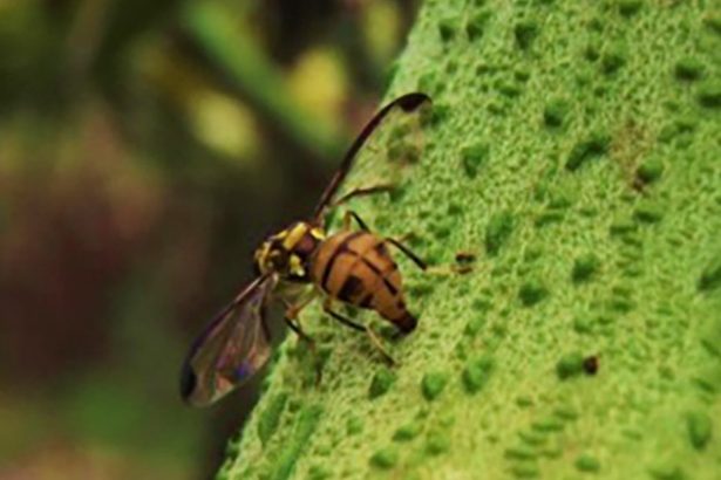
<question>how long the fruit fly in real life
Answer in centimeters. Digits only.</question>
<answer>1.3</answer>
